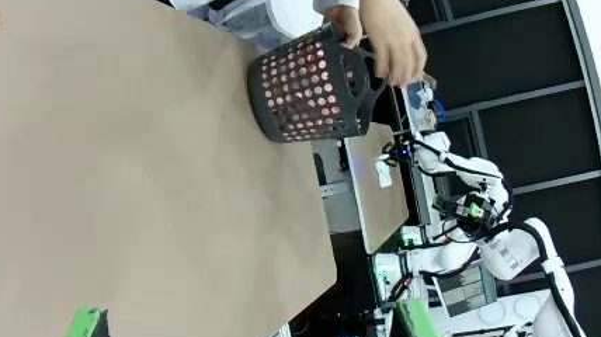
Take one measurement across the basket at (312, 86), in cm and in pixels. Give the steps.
Actual size ≈ 21.2 cm
Edge pixels: (294, 41), (337, 138)
Apparent size = √((337 - 294)² + (138 - 41)²) = 106 px
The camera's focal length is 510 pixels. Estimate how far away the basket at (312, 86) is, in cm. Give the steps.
Depth = focal length · actual size / apparent size = 510 · 21.2 / 106 = 102.0 cm
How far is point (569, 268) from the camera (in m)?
4.12
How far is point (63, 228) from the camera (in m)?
0.52
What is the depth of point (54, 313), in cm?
48.2
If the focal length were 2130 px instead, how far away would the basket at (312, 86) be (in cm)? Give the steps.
Depth = focal length · actual size / apparent size = 2130 · 21.2 / 106 = 426.0 cm
